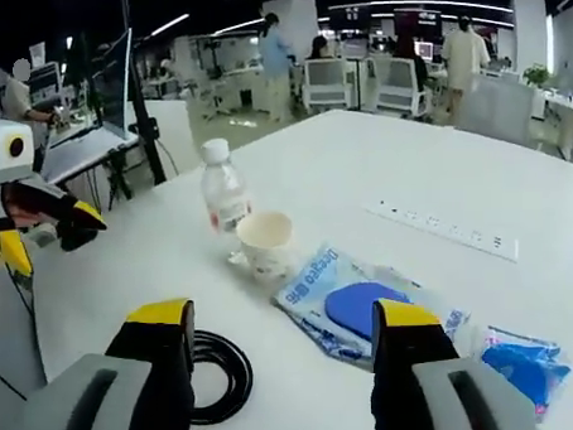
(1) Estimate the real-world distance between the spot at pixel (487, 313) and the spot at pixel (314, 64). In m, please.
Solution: 2.817 m
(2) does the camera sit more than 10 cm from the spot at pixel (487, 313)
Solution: Yes
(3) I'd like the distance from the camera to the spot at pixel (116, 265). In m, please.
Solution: 0.383 m
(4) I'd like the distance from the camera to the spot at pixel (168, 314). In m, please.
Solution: 0.089 m
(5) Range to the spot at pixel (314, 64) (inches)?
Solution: 97.9 in
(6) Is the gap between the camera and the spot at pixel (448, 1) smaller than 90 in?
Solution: No
